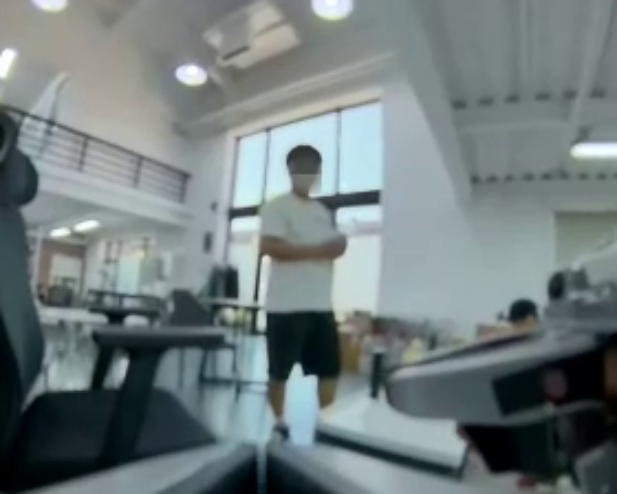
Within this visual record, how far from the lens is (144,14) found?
4289mm

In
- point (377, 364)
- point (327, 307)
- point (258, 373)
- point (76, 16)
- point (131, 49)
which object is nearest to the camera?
point (377, 364)

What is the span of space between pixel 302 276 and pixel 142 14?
5327 millimetres

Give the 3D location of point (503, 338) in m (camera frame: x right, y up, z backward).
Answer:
(0.121, -0.054, -0.189)

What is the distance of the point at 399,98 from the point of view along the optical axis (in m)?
4.668

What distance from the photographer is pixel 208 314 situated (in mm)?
2116

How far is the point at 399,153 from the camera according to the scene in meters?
4.535

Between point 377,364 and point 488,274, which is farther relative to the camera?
point 488,274

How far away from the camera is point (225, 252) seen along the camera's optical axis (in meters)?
5.952

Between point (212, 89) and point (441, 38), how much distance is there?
5.207 m

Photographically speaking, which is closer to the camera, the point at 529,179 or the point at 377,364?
the point at 377,364

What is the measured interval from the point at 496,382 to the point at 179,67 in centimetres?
617.3

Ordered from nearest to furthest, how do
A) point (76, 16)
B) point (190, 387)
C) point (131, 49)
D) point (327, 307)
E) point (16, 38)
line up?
point (327, 307)
point (190, 387)
point (16, 38)
point (76, 16)
point (131, 49)

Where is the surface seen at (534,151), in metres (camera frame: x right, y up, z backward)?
(2.389, 1.026, -3.209)

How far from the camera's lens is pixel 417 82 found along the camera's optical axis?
214.3cm

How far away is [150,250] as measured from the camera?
593.2 centimetres

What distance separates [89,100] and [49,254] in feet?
8.968

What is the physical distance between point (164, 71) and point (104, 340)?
6750 mm

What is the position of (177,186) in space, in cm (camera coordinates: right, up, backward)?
(-259.7, 126.0, -627.5)

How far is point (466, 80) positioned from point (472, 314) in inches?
102.27

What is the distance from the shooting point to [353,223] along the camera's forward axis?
504.7 centimetres

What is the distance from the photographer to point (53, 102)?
13.463ft

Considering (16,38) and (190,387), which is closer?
(190,387)
